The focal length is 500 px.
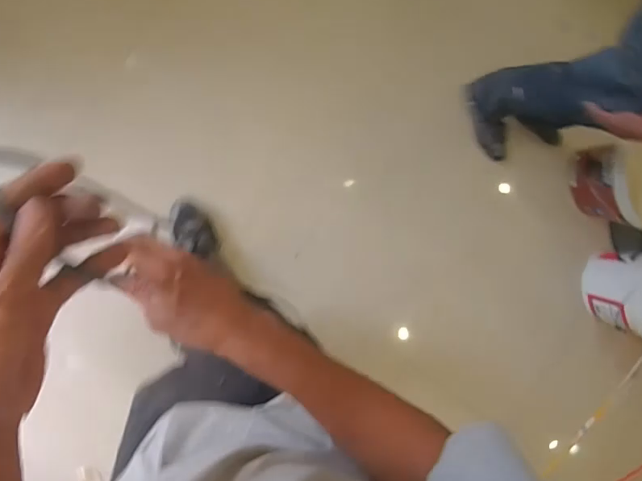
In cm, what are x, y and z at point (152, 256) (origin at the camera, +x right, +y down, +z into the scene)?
(-14.8, 1.3, 42.0)

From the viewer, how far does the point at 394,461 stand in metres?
0.418

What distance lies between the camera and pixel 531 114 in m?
1.389

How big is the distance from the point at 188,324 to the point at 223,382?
222mm

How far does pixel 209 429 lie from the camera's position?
50.5 centimetres

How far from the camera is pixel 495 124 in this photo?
60.64 inches

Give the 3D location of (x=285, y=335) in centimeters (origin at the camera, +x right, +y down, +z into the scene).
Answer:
(-3.1, 8.3, 43.0)

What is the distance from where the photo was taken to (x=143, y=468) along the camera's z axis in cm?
48.4

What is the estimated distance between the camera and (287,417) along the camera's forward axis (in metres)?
0.529

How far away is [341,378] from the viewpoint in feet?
1.393

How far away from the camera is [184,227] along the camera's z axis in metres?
1.258

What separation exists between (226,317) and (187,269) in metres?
0.054

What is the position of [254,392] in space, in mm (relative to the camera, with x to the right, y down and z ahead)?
(-81, 189, 593)

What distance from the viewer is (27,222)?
22.9 centimetres
